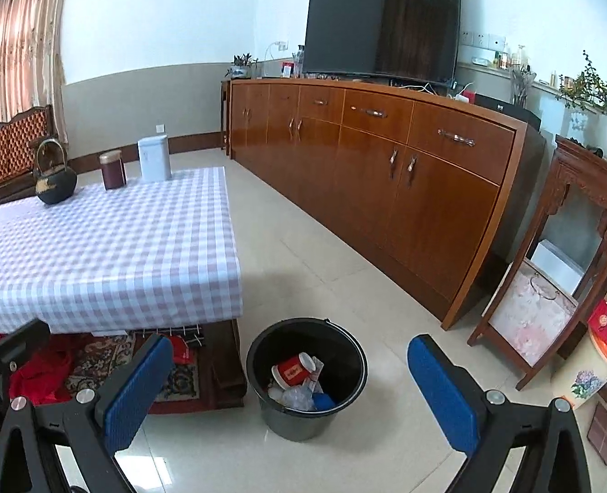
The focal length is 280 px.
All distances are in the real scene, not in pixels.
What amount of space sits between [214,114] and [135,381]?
10.169 feet

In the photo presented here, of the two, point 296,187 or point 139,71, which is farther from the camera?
point 139,71

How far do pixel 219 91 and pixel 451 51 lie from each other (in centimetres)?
241.8

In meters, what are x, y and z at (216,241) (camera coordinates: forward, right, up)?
(0.457, -0.147, 0.009)

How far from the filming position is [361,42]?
1.211 metres

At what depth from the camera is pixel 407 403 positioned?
0.668 m

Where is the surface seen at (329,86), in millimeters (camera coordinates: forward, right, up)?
(1160, 130, 754)

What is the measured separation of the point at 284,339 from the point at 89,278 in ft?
1.404

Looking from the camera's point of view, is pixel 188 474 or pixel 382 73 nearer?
pixel 188 474

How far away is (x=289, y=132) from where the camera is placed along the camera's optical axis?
1.552 metres

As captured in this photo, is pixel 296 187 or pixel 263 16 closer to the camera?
pixel 296 187

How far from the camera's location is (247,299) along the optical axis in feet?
3.220

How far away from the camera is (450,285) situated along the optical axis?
0.886 meters

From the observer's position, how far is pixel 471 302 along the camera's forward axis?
942 millimetres

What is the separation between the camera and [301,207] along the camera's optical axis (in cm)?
165.2

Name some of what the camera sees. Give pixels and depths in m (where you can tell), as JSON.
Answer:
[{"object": "wooden stand", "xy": [560, 269]}, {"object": "low table", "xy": [105, 251], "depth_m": 0.406}, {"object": "black bucket", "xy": [329, 413], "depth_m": 0.421}, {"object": "red paper cup", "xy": [293, 369], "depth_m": 0.571}]

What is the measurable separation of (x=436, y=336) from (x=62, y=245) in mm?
1131

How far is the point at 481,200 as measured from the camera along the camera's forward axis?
0.721 metres
